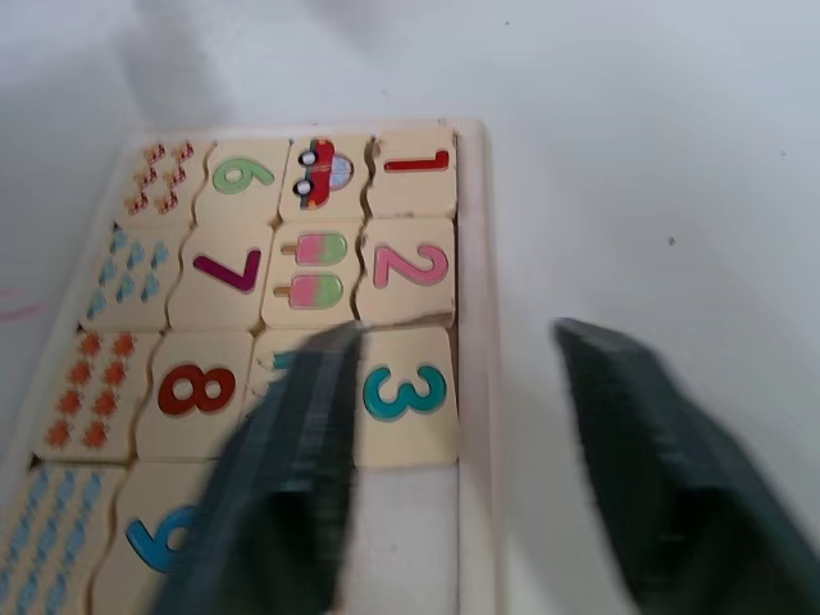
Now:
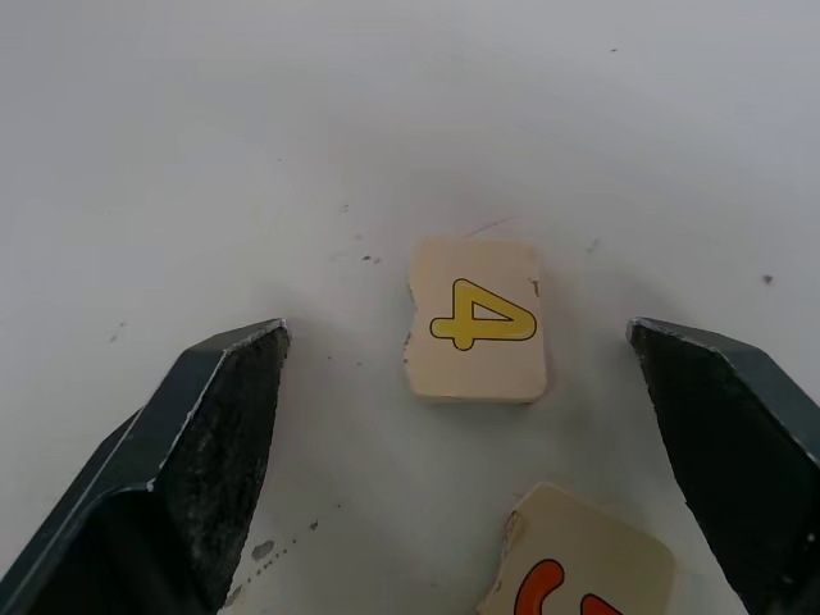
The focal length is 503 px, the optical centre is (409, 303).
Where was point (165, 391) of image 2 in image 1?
on the gripper
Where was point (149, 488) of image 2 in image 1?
on the gripper
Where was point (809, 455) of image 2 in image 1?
on the gripper
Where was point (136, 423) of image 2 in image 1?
on the gripper
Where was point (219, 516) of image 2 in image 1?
on the gripper
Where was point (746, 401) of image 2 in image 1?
on the gripper
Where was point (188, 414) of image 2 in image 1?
on the gripper
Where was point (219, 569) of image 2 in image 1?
on the gripper
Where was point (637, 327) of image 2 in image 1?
on the gripper
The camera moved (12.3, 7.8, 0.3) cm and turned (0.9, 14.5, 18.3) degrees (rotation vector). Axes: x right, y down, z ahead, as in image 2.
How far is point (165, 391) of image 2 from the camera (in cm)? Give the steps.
Match in image 1: it moves with the camera, so can't triangulate
Depth by eye ~ 6.7 cm
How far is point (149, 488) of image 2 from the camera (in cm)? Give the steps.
Match in image 1: it moves with the camera, so can't triangulate
Depth by eye ~ 5.5 cm
